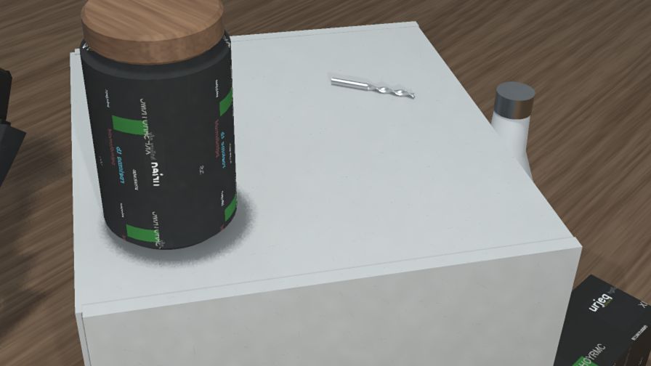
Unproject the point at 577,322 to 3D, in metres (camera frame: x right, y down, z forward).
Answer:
(0.201, 0.111, 0.714)

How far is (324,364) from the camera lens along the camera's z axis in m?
0.490

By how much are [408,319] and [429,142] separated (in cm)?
13.1

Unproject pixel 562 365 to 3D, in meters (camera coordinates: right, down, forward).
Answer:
(0.179, 0.138, 0.675)

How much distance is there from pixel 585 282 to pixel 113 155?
459 mm

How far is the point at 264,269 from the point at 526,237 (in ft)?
0.476

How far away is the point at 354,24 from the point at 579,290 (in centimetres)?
68.7

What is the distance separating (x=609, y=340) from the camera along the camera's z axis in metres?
0.698

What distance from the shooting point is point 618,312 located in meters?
0.724

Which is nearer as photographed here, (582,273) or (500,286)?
(500,286)

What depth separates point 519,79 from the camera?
120.1 cm

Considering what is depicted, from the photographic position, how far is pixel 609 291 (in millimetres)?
745

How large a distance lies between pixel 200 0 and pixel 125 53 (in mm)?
51

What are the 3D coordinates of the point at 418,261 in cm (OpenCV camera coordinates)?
(4.9, 4.1, 47.2)

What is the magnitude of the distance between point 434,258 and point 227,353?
0.120 m

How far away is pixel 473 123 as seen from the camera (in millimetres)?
589

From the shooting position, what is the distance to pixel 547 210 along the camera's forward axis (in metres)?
0.512

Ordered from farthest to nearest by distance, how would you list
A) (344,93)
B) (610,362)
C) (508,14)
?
(508,14), (610,362), (344,93)

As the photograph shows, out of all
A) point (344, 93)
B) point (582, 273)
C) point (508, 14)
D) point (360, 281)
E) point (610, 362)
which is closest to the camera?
point (360, 281)

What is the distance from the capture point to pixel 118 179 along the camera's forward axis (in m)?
0.447

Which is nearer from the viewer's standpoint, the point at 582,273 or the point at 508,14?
the point at 582,273

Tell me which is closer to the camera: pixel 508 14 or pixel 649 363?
pixel 649 363

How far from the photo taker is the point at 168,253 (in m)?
0.472
